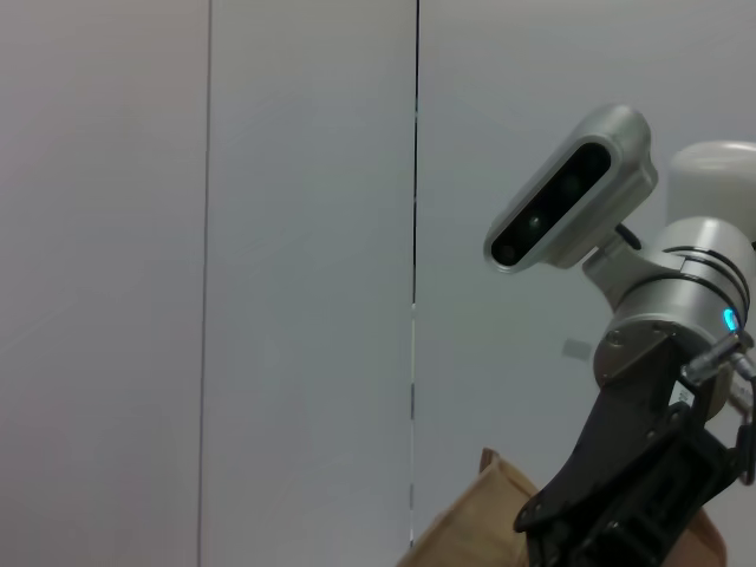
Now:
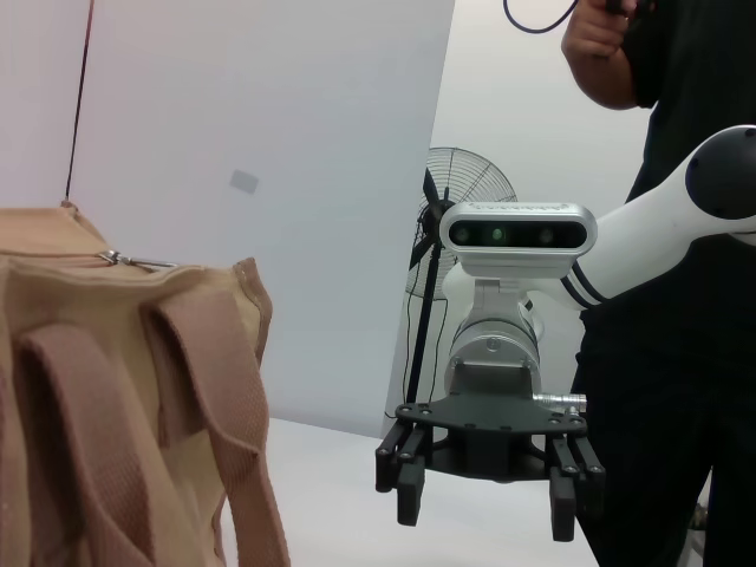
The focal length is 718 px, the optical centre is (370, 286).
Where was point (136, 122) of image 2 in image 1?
[465, 308]
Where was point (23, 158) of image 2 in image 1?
[379, 361]
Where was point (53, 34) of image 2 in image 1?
[391, 248]
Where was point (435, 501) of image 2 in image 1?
out of view
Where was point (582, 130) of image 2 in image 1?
out of view
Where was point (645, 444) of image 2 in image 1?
out of view
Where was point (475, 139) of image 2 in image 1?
out of view
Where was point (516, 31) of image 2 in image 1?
out of view
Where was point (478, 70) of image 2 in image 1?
out of view
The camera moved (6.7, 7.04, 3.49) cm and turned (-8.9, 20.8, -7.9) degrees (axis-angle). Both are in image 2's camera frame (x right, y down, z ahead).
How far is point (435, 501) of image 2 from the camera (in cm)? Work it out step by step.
Same point in image 1: out of view, so can't triangulate
Depth by eye ≈ 68.3 cm
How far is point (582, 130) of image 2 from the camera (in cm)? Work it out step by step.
Same point in image 1: out of view, so can't triangulate
Depth by eye ≈ 245.4 cm
